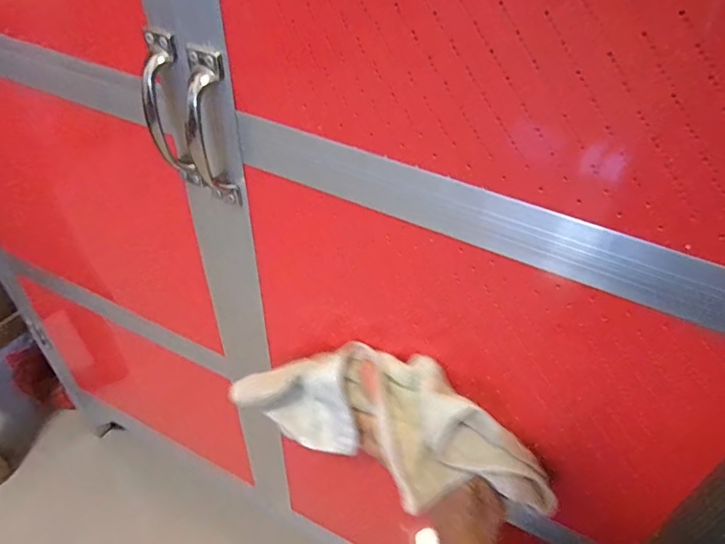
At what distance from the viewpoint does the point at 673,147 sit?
200 mm

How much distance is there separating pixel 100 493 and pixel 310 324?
0.665 metres

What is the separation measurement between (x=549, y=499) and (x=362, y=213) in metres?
0.222

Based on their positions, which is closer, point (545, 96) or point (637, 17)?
point (637, 17)

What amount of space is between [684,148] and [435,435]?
0.211 m

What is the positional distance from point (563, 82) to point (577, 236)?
7.2 cm

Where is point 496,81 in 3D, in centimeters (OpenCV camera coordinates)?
(5.7, -8.1, 22.0)

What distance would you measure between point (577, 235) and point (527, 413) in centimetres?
14.3

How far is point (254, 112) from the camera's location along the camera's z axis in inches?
11.79

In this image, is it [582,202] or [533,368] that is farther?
[533,368]

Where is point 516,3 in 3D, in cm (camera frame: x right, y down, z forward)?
(5.9, -10.3, 19.9)

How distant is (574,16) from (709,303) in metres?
0.140

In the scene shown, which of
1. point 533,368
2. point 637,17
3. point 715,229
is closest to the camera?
point 637,17

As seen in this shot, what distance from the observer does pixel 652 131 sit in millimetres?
201

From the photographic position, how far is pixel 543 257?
0.843ft

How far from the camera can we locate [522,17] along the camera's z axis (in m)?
0.201

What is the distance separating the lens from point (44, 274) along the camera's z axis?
58.3cm

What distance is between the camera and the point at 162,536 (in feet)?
2.709

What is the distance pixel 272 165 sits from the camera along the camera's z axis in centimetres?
31.7

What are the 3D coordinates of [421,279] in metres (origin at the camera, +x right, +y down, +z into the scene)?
(0.036, 0.005, 0.317)

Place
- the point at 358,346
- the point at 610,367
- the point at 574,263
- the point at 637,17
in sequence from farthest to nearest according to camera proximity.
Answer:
1. the point at 358,346
2. the point at 610,367
3. the point at 574,263
4. the point at 637,17

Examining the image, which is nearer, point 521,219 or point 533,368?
point 521,219

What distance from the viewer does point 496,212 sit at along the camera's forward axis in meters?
0.257
